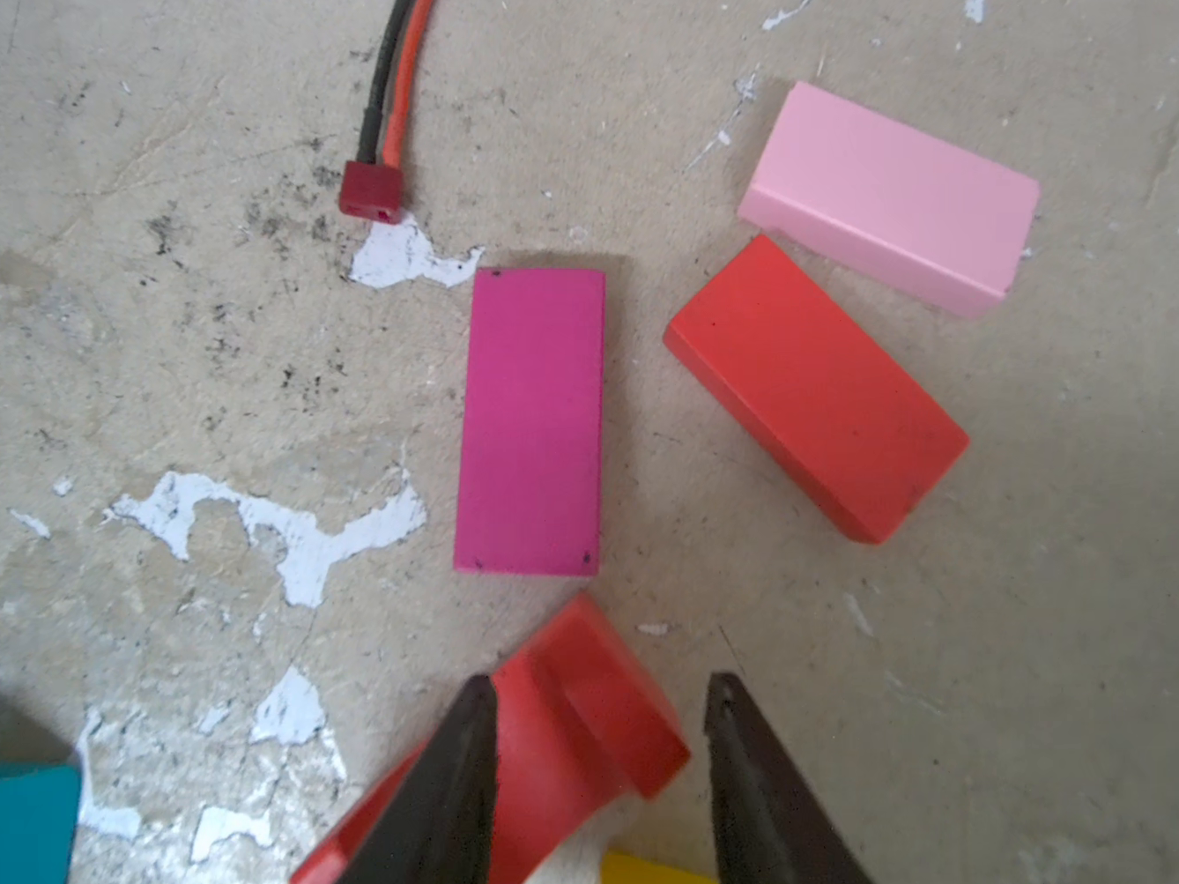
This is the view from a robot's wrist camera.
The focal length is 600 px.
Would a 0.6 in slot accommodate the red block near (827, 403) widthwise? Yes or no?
No.

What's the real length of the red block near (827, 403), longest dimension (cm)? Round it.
6 cm.

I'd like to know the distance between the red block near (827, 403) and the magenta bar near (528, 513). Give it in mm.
65 mm.

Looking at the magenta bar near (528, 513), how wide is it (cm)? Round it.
3 cm.

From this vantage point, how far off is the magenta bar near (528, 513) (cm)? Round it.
12 cm.

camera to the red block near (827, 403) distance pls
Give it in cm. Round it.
12 cm.

